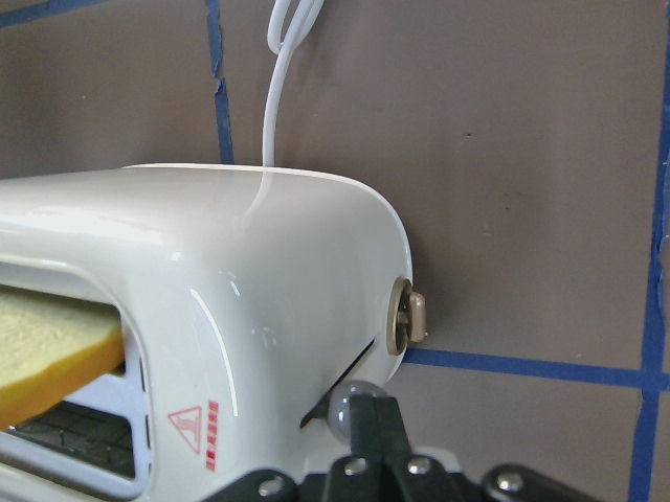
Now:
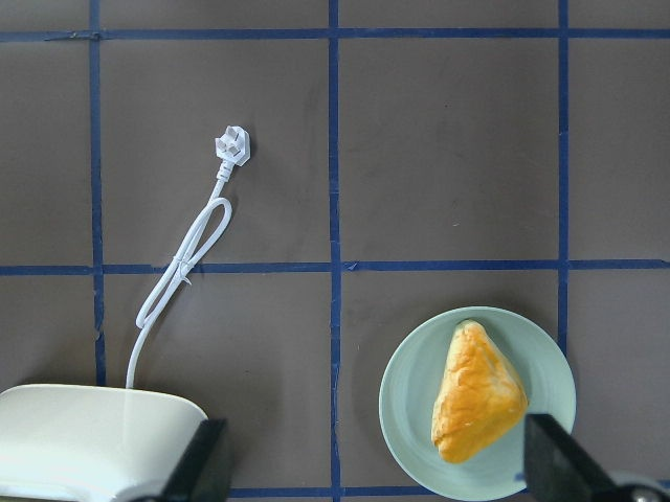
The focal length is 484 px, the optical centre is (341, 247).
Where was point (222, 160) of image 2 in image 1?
out of view
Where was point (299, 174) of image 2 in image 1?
out of view
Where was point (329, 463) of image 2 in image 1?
[641, 323]
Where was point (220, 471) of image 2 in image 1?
on the gripper
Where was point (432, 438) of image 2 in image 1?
out of view
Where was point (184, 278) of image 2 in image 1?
out of view
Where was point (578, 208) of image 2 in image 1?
out of view
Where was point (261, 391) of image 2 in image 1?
[498, 173]
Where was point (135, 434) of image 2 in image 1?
[249, 200]
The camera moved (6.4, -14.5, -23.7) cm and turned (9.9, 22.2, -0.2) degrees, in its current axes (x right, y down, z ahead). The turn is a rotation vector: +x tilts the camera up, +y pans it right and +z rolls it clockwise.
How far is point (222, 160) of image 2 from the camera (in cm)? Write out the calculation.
Same point in image 1: out of view, so can't triangulate
Depth ≈ 49.7 cm
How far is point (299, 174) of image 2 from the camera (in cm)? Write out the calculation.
Same point in image 1: out of view, so can't triangulate
Depth ≈ 49.9 cm
